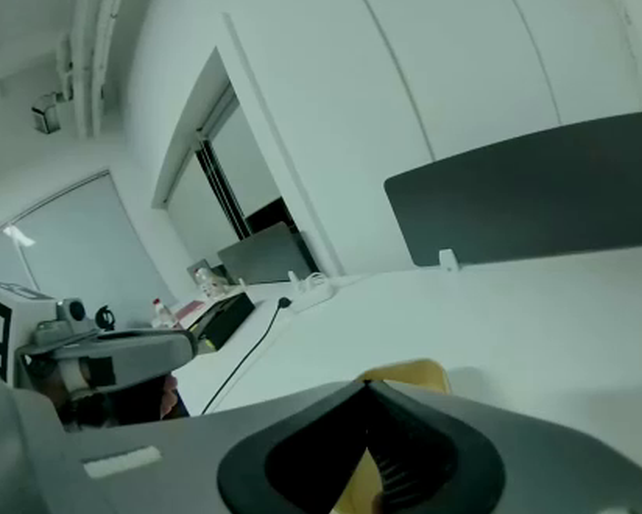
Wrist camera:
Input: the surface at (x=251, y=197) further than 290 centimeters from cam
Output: no
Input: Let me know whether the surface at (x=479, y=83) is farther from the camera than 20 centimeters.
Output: yes
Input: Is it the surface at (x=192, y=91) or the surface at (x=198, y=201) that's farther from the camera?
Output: surface at (x=198, y=201)
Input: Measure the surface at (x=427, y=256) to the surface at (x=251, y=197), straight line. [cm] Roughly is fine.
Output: 113
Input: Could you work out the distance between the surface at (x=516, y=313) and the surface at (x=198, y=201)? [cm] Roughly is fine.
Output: 203
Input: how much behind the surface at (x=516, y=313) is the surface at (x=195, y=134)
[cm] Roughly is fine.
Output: 109
